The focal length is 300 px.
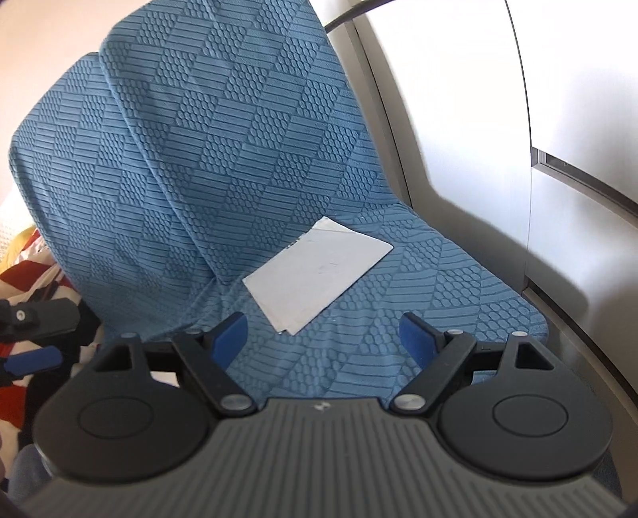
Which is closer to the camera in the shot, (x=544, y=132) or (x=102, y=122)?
(x=544, y=132)

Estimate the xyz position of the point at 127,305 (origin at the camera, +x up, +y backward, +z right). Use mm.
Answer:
(-104, -462, -373)

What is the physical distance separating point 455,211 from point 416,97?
19.9 centimetres

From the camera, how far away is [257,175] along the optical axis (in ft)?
1.476

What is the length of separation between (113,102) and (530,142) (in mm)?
571

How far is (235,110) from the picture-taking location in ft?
1.320

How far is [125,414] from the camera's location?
0.046 metres

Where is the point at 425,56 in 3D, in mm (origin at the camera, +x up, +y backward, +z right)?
(251, -310, 129)

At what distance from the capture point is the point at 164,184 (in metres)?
0.401

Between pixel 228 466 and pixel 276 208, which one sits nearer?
pixel 228 466

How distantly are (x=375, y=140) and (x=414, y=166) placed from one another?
0.308 ft

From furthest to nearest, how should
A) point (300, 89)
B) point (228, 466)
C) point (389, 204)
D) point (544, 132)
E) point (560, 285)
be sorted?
point (389, 204), point (300, 89), point (560, 285), point (544, 132), point (228, 466)

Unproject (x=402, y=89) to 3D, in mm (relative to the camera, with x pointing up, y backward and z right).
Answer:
(244, -392, 116)

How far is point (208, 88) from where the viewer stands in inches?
14.87

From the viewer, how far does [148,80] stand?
341mm

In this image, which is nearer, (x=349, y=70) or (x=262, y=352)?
(x=262, y=352)

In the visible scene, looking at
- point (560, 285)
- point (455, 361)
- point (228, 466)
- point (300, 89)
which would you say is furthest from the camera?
point (300, 89)

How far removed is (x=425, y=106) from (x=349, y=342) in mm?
337

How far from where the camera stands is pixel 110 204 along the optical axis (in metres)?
0.392

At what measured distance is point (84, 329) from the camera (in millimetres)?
478

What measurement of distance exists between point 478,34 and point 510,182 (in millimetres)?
188

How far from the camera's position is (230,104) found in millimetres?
396

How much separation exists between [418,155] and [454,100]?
14.7 cm
